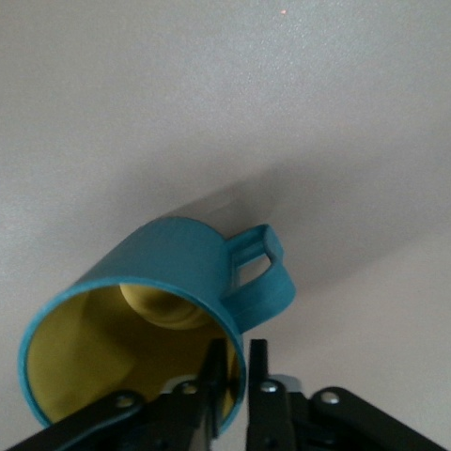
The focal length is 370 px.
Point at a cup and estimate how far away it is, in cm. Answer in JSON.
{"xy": [133, 326], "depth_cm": 20.7}
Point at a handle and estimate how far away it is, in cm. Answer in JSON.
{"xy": [253, 303], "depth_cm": 14.7}
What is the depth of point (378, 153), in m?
0.21
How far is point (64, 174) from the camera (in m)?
0.20
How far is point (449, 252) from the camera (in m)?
0.23
